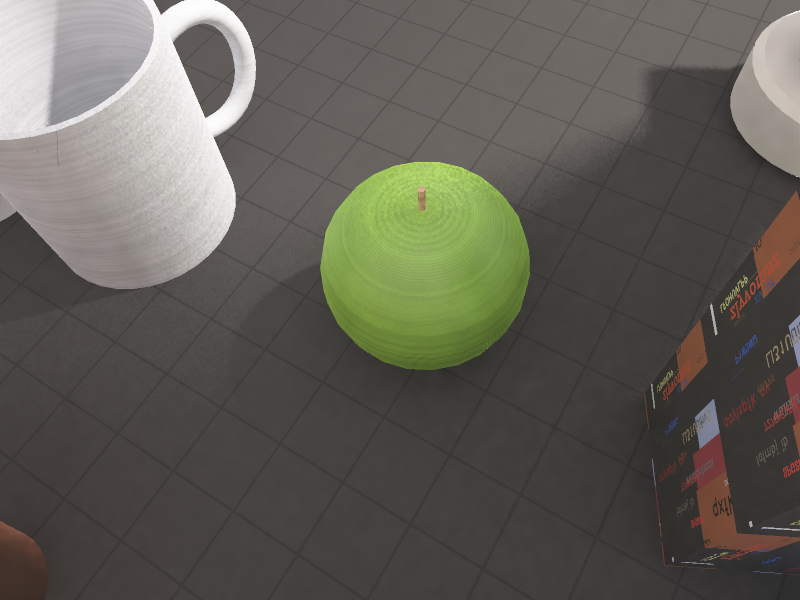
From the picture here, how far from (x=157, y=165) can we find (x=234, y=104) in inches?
3.02

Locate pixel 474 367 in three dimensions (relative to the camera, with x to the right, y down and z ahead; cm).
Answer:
(3.2, 2.9, 27.5)

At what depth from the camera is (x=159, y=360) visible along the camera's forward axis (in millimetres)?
284

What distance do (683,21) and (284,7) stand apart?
0.772 ft

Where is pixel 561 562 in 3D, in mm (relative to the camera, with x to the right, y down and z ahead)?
(59, 95, 235)

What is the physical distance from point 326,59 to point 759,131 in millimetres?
230

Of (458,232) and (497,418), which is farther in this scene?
(497,418)

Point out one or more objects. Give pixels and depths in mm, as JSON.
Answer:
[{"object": "mug", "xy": [127, 154], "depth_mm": 240}]

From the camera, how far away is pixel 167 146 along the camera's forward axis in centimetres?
25.4

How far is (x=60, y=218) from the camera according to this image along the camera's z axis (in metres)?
0.256

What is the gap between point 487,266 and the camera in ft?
0.728

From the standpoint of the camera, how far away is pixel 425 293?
21.8 centimetres

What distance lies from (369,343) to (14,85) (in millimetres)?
194

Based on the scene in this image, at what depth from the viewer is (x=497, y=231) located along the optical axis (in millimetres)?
226

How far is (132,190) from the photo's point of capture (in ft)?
0.831

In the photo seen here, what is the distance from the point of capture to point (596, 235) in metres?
0.304

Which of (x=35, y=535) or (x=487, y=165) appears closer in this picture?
(x=35, y=535)

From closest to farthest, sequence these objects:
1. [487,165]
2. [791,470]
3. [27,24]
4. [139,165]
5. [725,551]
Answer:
1. [791,470]
2. [725,551]
3. [139,165]
4. [27,24]
5. [487,165]
